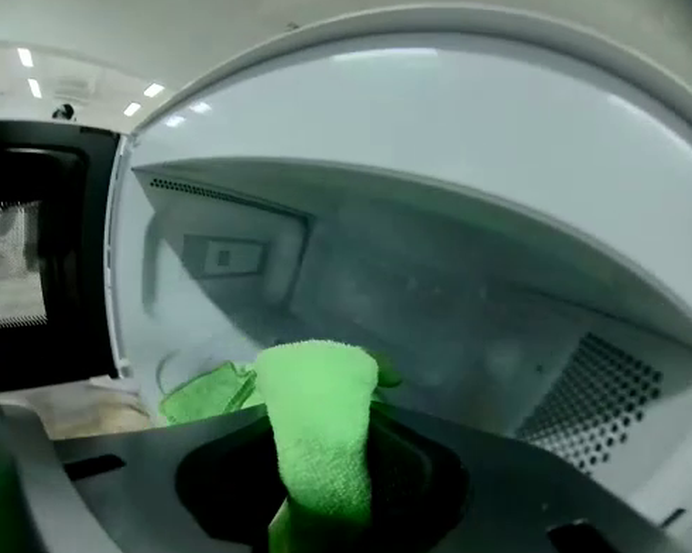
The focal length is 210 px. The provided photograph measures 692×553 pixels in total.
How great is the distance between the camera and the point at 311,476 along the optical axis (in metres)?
0.071

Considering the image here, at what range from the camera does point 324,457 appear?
0.236ft

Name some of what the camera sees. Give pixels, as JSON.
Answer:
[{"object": "green cloth", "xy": [318, 371]}]

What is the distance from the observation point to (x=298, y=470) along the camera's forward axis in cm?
7.0

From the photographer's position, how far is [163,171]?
138mm

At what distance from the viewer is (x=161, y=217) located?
16.1 cm

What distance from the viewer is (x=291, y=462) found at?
0.232ft
